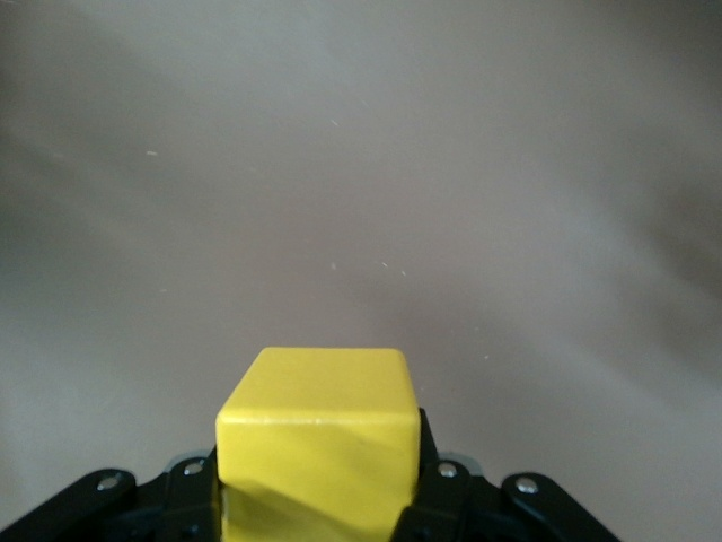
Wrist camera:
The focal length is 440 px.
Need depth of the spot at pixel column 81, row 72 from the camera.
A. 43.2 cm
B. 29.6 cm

A

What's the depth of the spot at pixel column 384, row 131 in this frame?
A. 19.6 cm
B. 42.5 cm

B

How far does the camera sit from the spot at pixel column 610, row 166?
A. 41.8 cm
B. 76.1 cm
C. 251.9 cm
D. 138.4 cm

A

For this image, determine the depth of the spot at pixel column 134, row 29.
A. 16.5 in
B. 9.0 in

A

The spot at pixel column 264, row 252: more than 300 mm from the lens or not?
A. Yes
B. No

A

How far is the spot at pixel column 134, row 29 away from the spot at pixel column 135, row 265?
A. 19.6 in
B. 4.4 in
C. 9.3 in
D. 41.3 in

C

